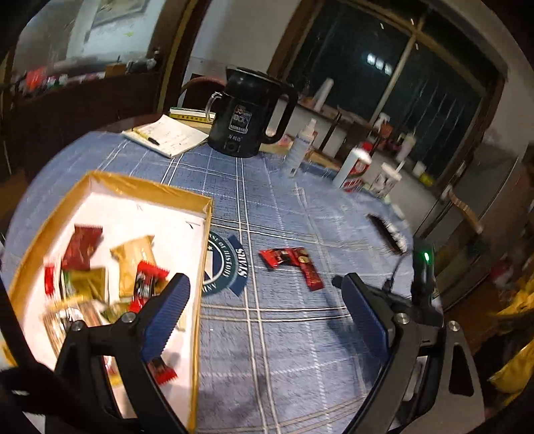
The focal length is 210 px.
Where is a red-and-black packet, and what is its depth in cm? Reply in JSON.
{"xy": [299, 255], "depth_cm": 33.4}
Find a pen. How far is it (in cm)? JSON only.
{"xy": [145, 136], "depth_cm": 43.6}
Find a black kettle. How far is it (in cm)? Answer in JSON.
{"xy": [249, 97], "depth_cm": 43.9}
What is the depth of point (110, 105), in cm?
90.0
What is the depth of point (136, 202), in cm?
28.5
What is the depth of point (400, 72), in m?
1.05
